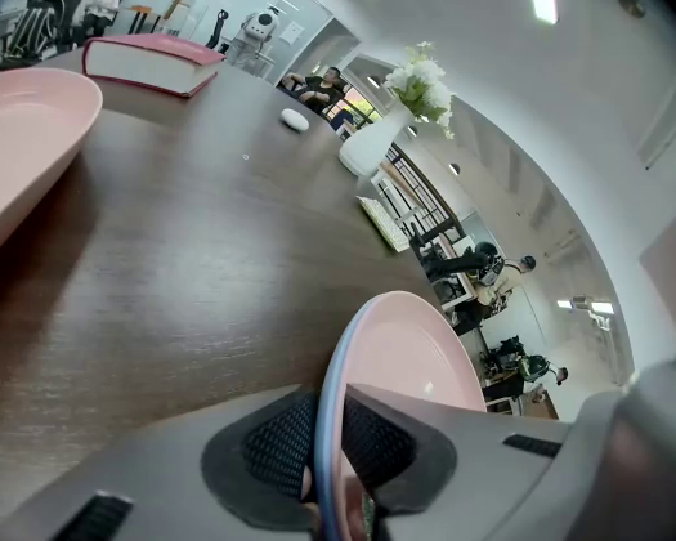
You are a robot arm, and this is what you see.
Prompt: Which of the surface at (x=334, y=193) and the surface at (x=482, y=227) is the camera farther from?
Response: That would be the surface at (x=482, y=227).

Prompt: Give the pixel coordinates of the white vase. (Use 'missing' if it's out of view.)
Response: (x=370, y=146)

Prompt: how far between the surface at (x=422, y=153) and the surface at (x=155, y=352)
Report lengths in m. No need to be exact.
Response: ~5.7 metres

